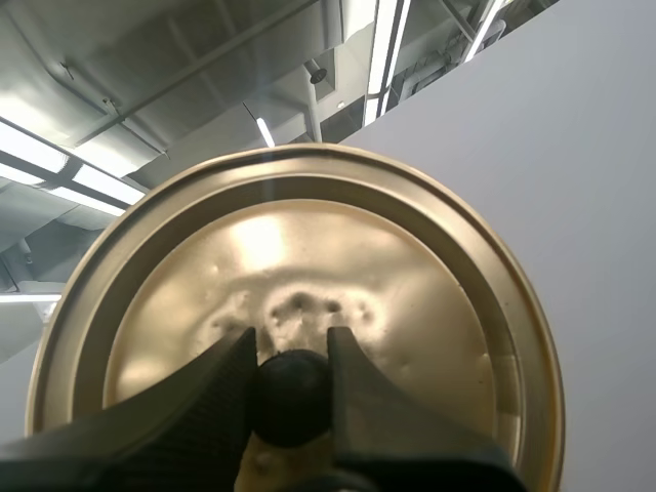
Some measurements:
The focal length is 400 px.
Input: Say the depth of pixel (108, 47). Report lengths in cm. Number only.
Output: 124.8
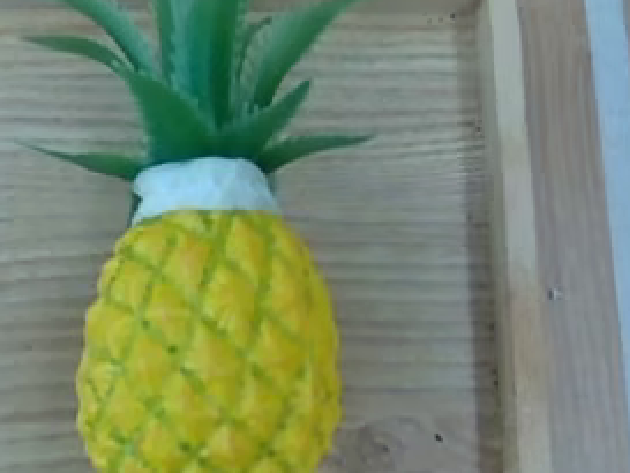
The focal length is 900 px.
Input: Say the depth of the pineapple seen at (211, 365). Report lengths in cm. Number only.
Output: 17.3
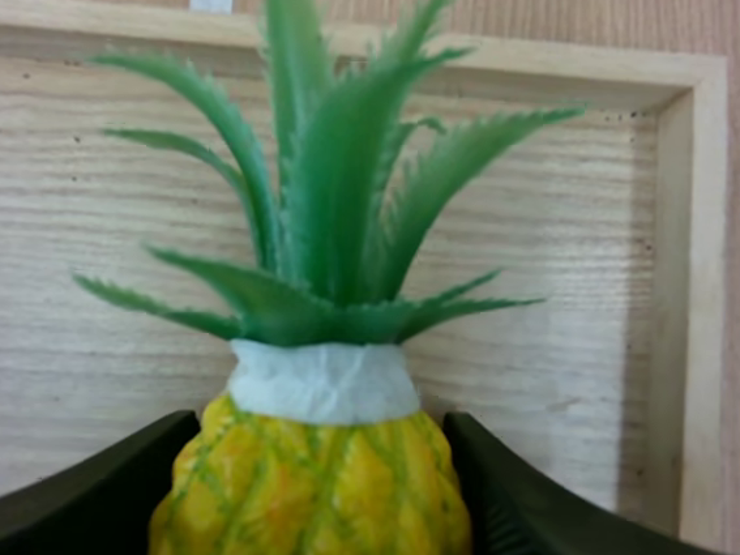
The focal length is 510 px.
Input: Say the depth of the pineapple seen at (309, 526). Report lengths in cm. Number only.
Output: 7.1
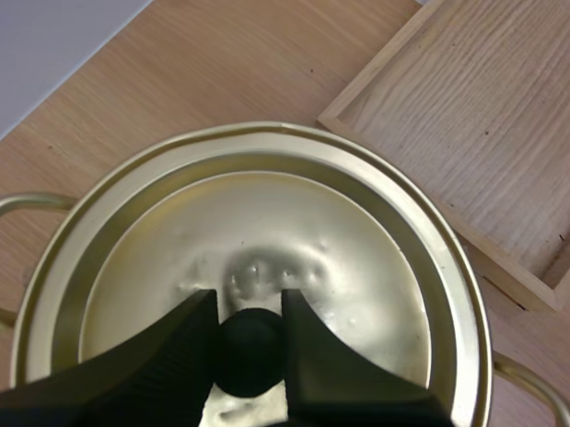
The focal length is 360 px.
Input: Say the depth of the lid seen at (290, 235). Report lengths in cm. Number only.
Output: 13.9
